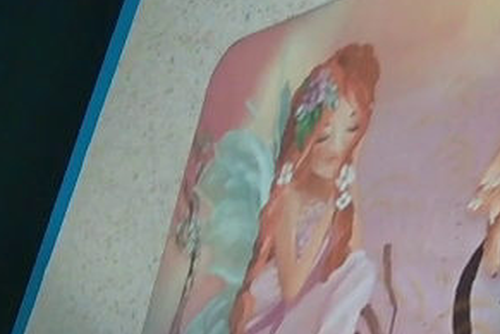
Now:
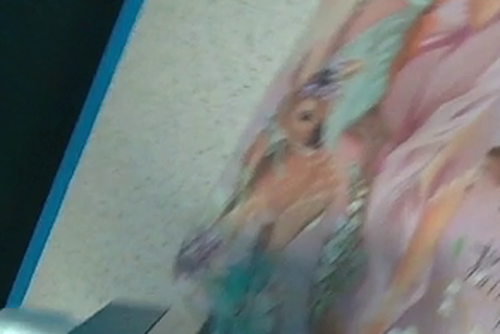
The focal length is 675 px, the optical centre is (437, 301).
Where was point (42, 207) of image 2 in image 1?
[23, 289]
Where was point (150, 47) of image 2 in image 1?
[112, 132]
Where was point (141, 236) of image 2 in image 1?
out of view
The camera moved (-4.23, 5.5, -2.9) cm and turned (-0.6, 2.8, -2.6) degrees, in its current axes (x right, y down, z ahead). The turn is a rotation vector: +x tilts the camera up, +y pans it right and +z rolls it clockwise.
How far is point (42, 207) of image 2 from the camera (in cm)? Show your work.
Same point in image 1: (23, 289)
Lens distortion: too large to triangulate
Depth ≈ 65.7 cm
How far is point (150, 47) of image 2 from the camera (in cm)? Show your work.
Same point in image 1: (112, 132)
Lens distortion: small
Corrected for the turn = (112, 132) rotated by (0.6, -2.8, 2.6) degrees = (78, 104)
Shift in x = 78 − 150 = -72 px
Pixels from centre = 78 − 437 = -359 px
Depth = (focal length × move right − pixels from centre × move ahead) ÷ shift = (675 × (-4.23) − (-359) × (-2.9)) ÷ (-72) = (-2855.25 − 1041.1) ÷ (-72) = -3896.35 ÷ (-72) = 54.1 cm
